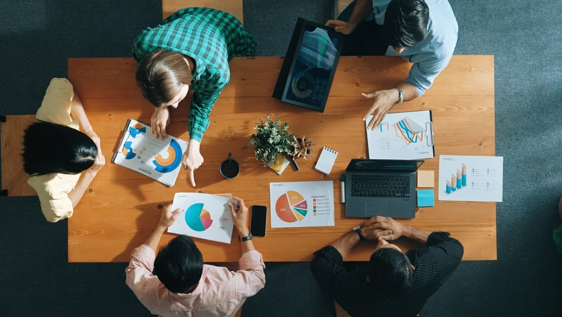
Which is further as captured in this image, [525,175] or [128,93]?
[525,175]

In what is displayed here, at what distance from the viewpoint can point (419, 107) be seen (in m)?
1.52

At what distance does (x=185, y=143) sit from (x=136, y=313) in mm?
1387

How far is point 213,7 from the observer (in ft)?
5.57

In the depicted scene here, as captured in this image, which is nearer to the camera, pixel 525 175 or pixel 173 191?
pixel 173 191

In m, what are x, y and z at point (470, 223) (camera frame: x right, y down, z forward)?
(0.90, 0.31, 1.51)

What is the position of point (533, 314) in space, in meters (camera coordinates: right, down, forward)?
(1.71, 1.06, 2.17)

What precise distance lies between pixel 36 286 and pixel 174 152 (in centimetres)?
160

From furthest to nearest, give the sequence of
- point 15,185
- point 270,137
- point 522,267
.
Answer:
point 522,267, point 15,185, point 270,137

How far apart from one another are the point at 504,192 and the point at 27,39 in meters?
3.48

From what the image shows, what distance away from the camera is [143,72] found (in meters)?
1.09

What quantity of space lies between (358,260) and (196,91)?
107 centimetres

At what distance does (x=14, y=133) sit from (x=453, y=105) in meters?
2.22

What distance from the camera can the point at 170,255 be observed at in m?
1.29

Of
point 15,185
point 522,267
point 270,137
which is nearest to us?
point 270,137

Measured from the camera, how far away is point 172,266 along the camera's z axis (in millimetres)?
1255

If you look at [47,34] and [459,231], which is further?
[47,34]

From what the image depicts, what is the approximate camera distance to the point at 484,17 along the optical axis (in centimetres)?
223

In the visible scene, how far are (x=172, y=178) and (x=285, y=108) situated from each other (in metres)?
0.63

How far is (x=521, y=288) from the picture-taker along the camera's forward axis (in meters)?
2.17

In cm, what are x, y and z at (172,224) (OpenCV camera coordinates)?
(-50, 30, 148)

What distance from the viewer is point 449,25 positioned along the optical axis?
1354 mm

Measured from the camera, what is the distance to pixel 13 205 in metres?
2.18
